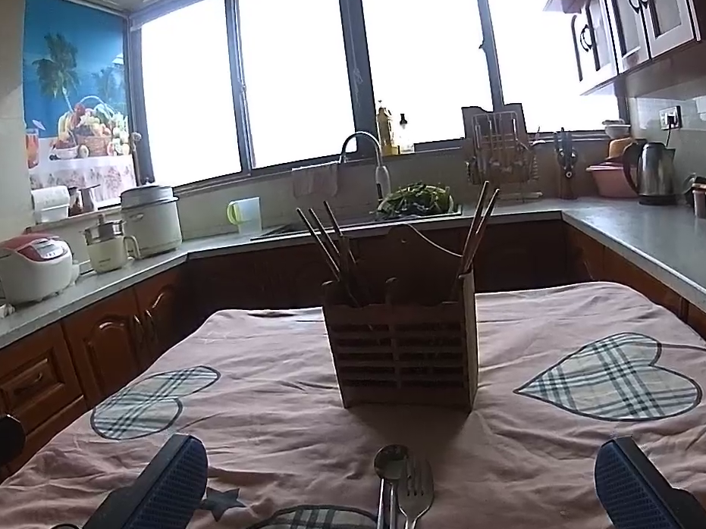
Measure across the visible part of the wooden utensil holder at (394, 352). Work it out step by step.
True span ≈ 15.2 cm
Edges: (330, 348), (476, 341)
Span in the image = sqrt((476 - 330)^2 + (348 - 341)^2) = 146 px
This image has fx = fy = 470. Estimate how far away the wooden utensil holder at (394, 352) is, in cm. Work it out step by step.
Depth = focal length * true span / span in the image = 470 * 15.2 / 146 = 48.9 cm
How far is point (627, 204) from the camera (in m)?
1.480
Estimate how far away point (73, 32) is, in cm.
168.6
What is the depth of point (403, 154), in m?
2.052
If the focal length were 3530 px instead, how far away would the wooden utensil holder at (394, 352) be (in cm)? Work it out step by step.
Depth = focal length * true span / span in the image = 3530 * 15.2 / 146 = 367.5 cm
